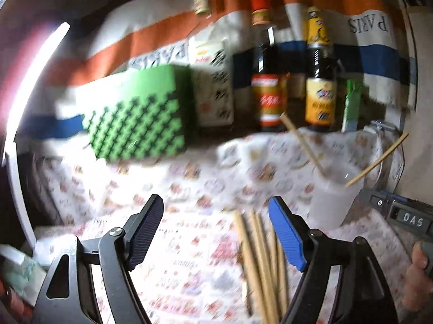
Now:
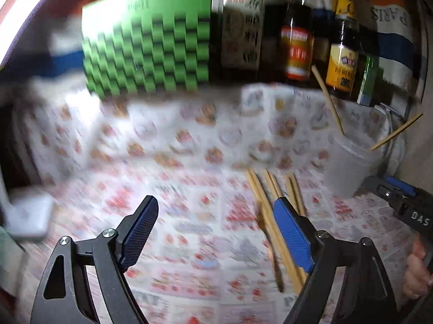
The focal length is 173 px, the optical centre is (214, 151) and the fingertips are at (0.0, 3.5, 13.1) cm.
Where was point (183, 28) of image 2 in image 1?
[155, 106]
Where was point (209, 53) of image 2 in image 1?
[182, 123]
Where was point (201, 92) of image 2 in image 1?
[183, 154]
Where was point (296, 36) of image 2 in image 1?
[265, 83]
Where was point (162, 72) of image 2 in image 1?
[146, 143]
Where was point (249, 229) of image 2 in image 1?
[229, 264]
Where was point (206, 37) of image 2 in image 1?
[175, 112]
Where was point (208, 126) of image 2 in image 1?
[194, 180]
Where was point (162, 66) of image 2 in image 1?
[145, 138]
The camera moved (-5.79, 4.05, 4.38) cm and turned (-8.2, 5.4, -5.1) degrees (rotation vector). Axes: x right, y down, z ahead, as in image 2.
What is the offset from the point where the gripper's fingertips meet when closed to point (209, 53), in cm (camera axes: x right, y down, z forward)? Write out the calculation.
Same point in image 1: (182, 123)
Lens distortion: noticeable, but triangulation still works here
Corrected for the turn = (182, 123) rotated by (8.2, -5.4, 5.1) degrees = (167, 92)
Parallax in x = 167 - 209 = -42 px
Pixels from centre = 167 - 214 = -47 px
Depth = (focal length * move right - pixels from centre * move ahead) / parallax = (173 * (-5.79) - (-47) * 4.38) / (-42) = (-1001.67 - (-205.86)) / (-42) = -795.81 / (-42) = 18.9 cm
Right of the camera: about -0.6 cm
Down from the camera: about -12.1 cm
Offset = (right, down, depth) - fingertips = (-0.6, -12.1, 18.9) - (0.0, 3.5, 13.1) = (-0.6, -15.6, 5.8) cm
Between the fingers? no
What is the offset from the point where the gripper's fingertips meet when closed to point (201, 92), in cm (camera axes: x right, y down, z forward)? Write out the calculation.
Same point in image 1: (183, 154)
Lens distortion: small
Corrected for the turn = (183, 154) rotated by (8.2, -5.4, 5.1) degrees = (166, 125)
Parallax in x = 166 - 201 = -35 px
Pixels from centre = 166 - 214 = -48 px
Depth = (focal length * move right - pixels from centre * move ahead) / parallax = (173 * (-5.79) - (-48) * 4.38) / (-35) = (-1001.67 - (-210.24)) / (-35) = -791.43 / (-35) = 22.6 cm
Right of the camera: about -1.7 cm
Down from the camera: about -8.1 cm
Offset = (right, down, depth) - fingertips = (-1.7, -8.1, 22.6) - (0.0, 3.5, 13.1) = (-1.7, -11.6, 9.5) cm
Between the fingers? no
